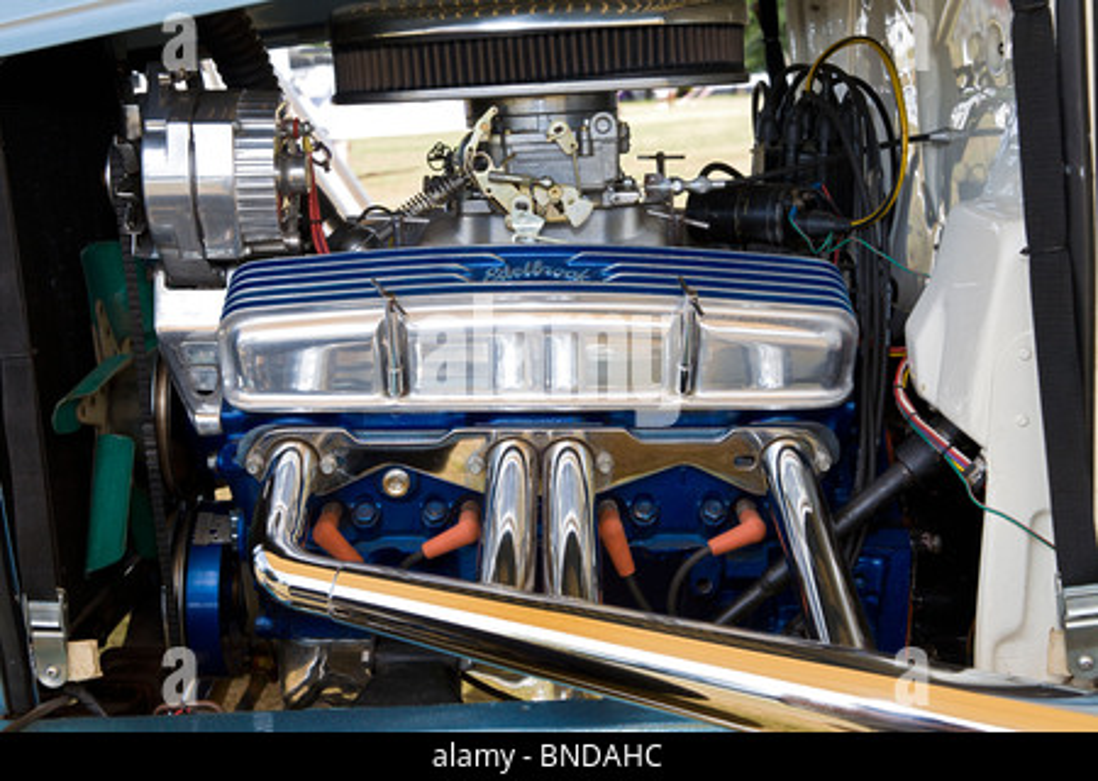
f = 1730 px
Q1. Compute the real length of the chrome valve cover.
Options: 5 cm | 22 cm | 47 cm | 10 cm
A1. 47 cm

Q2. What would the blue engine block measure tip to tip?
Options: 55 cm | 35 cm
A2. 55 cm

Q3. Checking: how far is the blue engine block from my camera right now?
Options: 94 cm | 197 cm | 136 cm
A3. 136 cm

